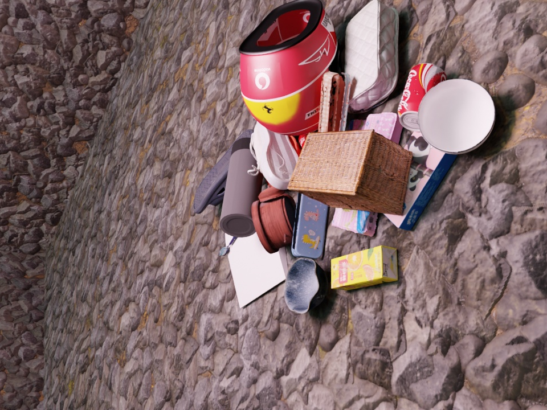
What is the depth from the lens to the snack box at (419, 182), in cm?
88.6
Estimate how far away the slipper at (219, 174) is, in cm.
140.9
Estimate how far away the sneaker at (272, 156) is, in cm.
114.6
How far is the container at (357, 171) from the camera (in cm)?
90.6
